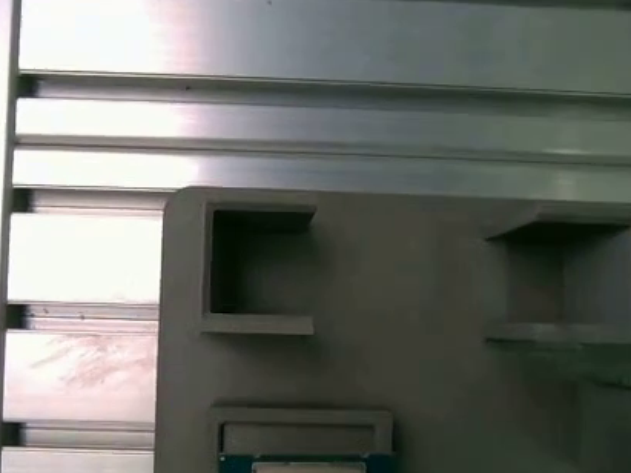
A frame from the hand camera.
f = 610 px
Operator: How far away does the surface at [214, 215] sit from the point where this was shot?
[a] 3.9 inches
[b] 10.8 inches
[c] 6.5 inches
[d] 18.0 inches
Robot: c
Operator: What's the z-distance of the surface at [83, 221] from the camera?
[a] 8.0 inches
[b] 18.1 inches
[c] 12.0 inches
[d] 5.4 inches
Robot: a
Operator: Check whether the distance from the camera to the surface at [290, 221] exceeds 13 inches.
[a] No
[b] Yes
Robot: a
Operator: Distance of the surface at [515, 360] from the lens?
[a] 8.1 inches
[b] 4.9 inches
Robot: a
